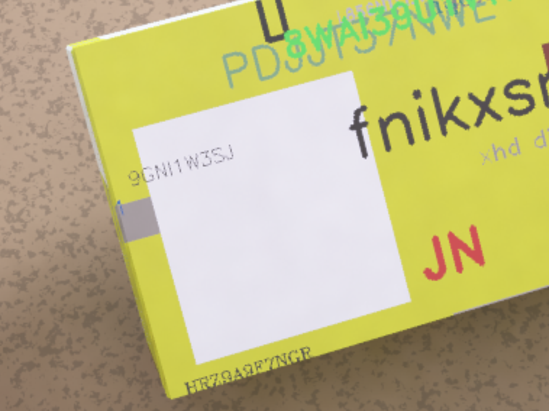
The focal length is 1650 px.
How much distance lies between the surface at (167,181) and the box near (407,141), point to point? (Unit: m) about 0.065 m
Estimate the depth separation of the surface at (91,165) relative to the surface at (467,38). (Unit: m) about 0.100 m
Say the depth of the box near (407,141). (Unit: m) about 0.440 m
How far into the scene is the surface at (167,181), counting from the camera? (Unit: m) about 0.432 m
The surface at (78,125) nearer to the lens than the surface at (110,97)? no
Depth of the surface at (341,22) from the viewer? (Unit: m) about 0.434 m
Find the real distance, not the image one, between the surface at (110,97) and the surface at (341,22). (Unit: m) about 0.064 m
Please estimate how far the surface at (467,38) lies from the surface at (284,262). (Unit: m) about 0.077 m
